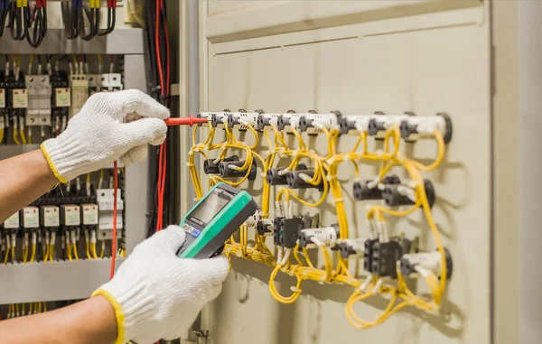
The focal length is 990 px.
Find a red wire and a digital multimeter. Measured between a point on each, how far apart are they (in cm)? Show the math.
Red wire: pixel (114, 218), depth ≈ 143.7 cm
Digital multimeter: pixel (215, 220), depth ≈ 120.0 cm
Difference across the image ≈ 16.0 cm
Depth difference = 143.7 − 120.0 = 23.7 cm
Total distance = √(difference across the image² + depth difference²) = √(16.0² + 23.7²) = 28.6 cm
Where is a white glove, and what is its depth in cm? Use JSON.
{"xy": [107, 134], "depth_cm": 131.8}
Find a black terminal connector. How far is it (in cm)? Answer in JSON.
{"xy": [404, 199], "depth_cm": 110.7}
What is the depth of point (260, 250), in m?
1.339
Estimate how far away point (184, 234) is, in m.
1.233
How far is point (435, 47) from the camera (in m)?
1.099
